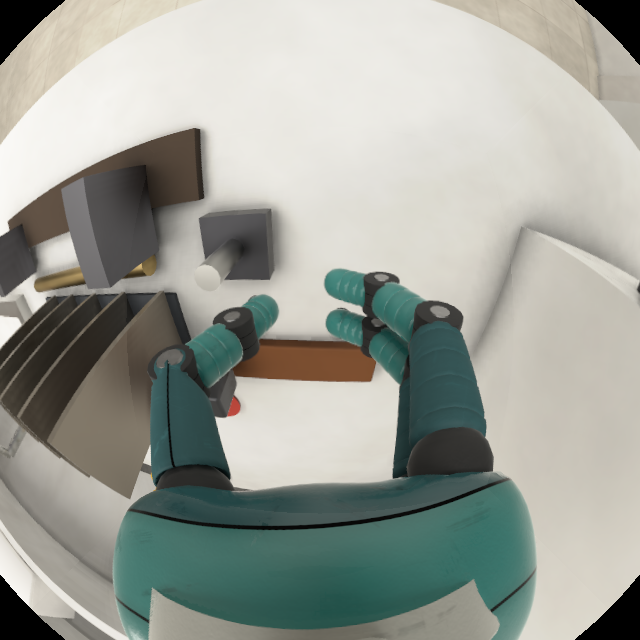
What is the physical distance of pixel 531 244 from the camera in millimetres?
160

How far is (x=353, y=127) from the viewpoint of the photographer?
0.457 ft

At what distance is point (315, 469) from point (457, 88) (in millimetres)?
640

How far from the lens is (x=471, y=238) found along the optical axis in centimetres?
18.4

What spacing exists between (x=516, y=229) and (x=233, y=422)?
45.9 centimetres

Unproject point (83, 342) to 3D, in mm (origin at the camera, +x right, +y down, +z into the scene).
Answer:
(-221, 21, 154)

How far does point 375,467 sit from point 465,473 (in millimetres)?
543

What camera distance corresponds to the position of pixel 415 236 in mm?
188

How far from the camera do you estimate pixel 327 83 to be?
118 millimetres

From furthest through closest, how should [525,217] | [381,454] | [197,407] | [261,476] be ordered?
[261,476] → [381,454] → [525,217] → [197,407]

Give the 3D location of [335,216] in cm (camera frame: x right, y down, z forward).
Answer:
(1.2, -8.1, 18.1)

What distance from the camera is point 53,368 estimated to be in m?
0.115

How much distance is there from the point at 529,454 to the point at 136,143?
17.49 inches

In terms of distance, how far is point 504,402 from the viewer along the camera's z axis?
0.635 ft

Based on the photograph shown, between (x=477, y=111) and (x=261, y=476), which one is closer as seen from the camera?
(x=477, y=111)

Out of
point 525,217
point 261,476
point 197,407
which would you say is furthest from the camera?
point 261,476

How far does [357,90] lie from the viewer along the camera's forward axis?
0.121 meters

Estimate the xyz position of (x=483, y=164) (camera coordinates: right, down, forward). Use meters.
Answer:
(0.136, -0.129, 0.144)

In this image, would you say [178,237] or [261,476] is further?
[261,476]

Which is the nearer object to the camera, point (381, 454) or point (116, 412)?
point (116, 412)

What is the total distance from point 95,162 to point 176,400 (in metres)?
0.263

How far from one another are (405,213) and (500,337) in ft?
0.541

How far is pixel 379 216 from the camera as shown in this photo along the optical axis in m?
0.180
